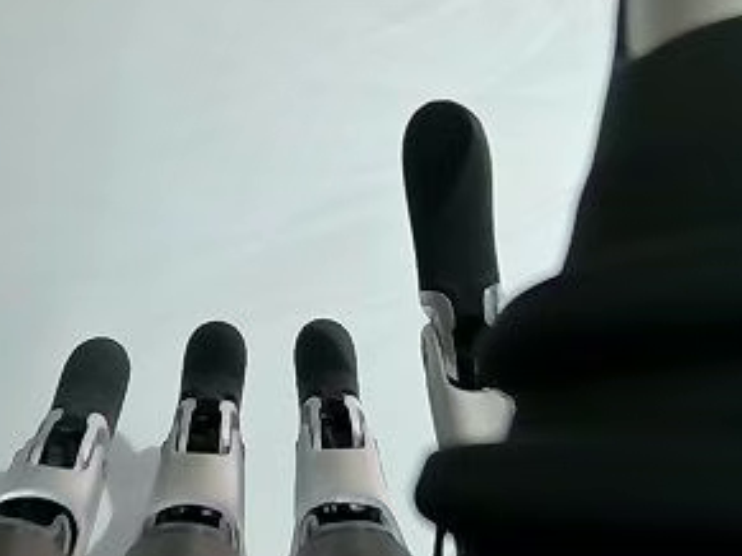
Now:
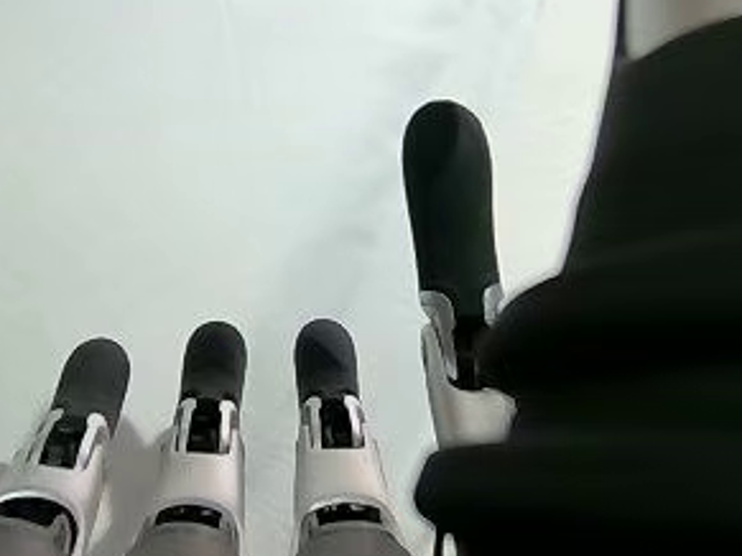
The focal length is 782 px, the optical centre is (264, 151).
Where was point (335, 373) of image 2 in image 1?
on the gripper
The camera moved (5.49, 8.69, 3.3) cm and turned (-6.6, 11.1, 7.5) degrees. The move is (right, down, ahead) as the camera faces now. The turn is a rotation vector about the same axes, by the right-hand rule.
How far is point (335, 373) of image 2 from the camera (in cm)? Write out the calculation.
In image 1: it moves with the camera, so can't triangulate
Depth ≈ 11.1 cm
